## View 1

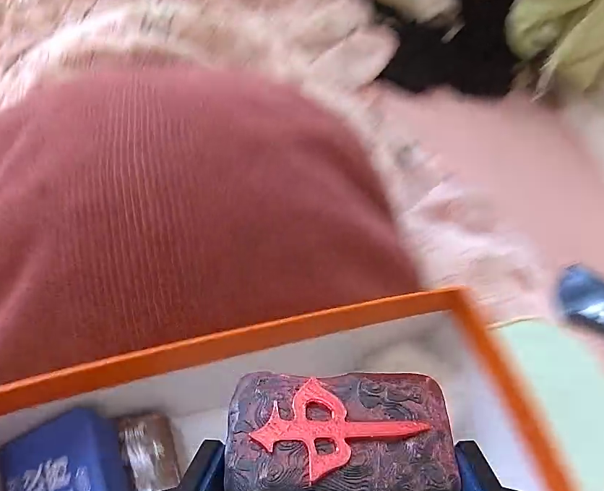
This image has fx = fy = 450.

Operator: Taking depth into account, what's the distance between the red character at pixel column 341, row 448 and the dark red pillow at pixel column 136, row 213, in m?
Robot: ~0.138 metres.
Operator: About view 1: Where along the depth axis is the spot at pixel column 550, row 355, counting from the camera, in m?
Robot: ~0.276 metres.
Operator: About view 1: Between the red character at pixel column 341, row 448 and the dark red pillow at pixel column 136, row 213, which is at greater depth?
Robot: The dark red pillow.
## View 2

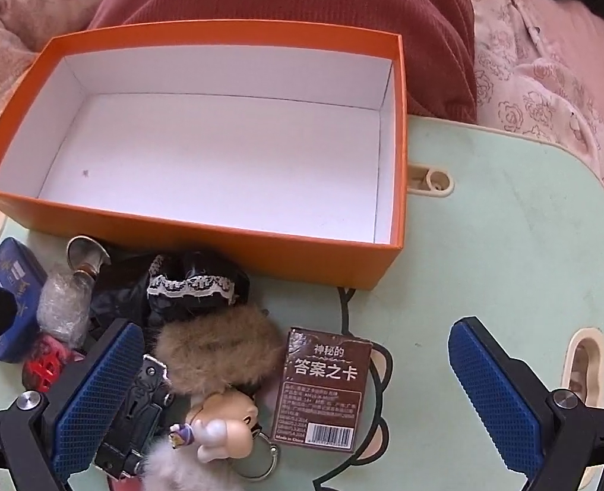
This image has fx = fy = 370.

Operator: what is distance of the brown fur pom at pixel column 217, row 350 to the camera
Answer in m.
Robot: ~0.146 metres.
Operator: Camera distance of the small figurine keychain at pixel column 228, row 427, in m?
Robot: ~0.137 metres.
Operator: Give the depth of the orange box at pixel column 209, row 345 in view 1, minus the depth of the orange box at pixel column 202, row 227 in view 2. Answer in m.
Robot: 0.036 metres.
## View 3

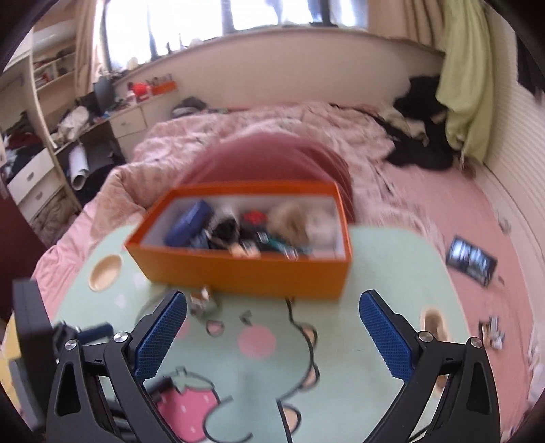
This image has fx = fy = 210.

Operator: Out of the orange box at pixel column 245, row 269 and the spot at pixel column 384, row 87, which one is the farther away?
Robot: The spot at pixel column 384, row 87.
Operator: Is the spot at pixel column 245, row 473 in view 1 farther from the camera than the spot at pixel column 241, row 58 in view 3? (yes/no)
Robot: No.
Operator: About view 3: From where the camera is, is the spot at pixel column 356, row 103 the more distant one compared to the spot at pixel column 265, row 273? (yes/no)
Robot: Yes.
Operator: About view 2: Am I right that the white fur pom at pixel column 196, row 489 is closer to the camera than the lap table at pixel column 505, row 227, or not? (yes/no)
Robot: Yes.
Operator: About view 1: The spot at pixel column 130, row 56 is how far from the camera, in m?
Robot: ~0.409 metres.
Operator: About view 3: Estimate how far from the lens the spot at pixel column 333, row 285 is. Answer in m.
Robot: ~0.187 metres.
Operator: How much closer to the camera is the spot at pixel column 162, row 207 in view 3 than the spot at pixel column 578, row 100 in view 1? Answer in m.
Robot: 0.611 metres.
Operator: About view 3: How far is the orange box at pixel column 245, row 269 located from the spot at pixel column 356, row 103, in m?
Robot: ~1.351 metres.
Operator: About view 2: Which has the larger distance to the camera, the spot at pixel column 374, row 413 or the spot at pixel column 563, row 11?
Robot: The spot at pixel column 563, row 11.
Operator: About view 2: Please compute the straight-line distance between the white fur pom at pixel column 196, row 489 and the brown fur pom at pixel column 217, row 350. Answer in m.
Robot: ~0.070 metres.
